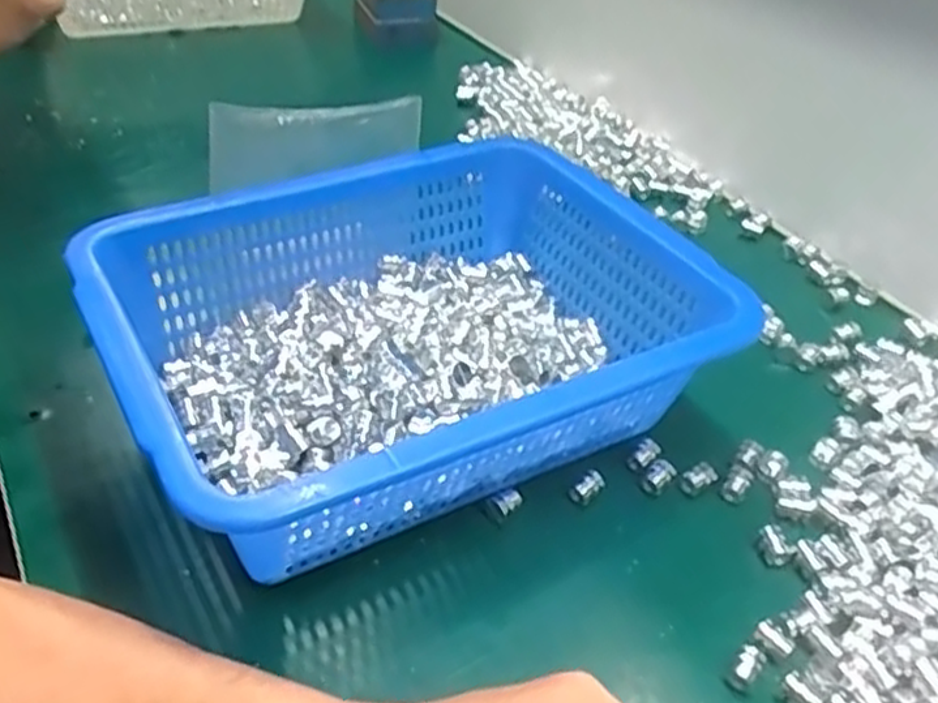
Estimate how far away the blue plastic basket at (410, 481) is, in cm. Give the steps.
Endpoints: (157, 477), (709, 254)
True span: about 32.0 cm
Span in the image = sqrt((709 - 157)^2 + (477 - 254)^2) = 595 px
Focal length: about 870 px
Distance = focal length * true span / span in the image = 870 * 32.0 / 595 = 46.8 cm
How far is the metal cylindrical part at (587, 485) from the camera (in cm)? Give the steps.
Endpoints: (600, 474), (572, 502)
True span: about 2.1 cm
Span in the image = sqrt((600 - 572)^2 + (502 - 474)^2) = 40 px
Distance = focal length * true span / span in the image = 870 * 2.1 / 40 = 45.7 cm
